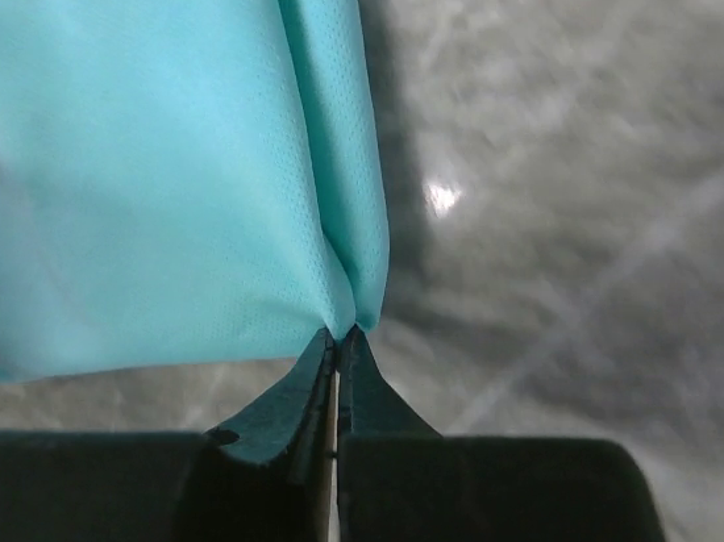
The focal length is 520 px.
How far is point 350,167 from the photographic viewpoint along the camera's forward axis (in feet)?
0.456

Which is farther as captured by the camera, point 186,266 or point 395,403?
point 186,266

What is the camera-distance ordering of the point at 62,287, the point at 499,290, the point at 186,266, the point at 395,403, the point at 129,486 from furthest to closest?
1. the point at 62,287
2. the point at 186,266
3. the point at 499,290
4. the point at 395,403
5. the point at 129,486

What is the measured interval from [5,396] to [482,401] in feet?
0.909

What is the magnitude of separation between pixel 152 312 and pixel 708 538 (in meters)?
0.194

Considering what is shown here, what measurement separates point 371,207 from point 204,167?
5.5cm

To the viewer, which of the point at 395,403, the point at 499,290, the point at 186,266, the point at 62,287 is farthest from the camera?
the point at 62,287

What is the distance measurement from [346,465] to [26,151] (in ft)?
0.651

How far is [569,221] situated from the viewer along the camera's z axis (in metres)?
0.135

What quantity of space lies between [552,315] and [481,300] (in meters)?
0.020

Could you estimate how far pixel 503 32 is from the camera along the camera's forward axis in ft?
0.410

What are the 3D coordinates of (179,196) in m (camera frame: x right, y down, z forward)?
(-0.059, -0.024, 0.166)

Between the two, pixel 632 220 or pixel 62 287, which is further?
pixel 62 287

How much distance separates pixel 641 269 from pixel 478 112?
5.8cm

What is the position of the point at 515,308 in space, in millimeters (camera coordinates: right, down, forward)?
(44, 11, 149)

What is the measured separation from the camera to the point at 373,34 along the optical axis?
0.451 ft

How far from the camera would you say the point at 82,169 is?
177 mm

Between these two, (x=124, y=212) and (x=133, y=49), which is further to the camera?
(x=124, y=212)

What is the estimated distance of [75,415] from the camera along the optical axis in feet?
0.881

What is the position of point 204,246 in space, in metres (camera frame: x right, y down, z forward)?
(-0.052, -0.008, 0.170)

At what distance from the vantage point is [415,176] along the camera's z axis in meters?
0.147

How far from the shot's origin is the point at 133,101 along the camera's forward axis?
0.527 feet

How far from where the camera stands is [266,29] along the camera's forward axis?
0.131 m
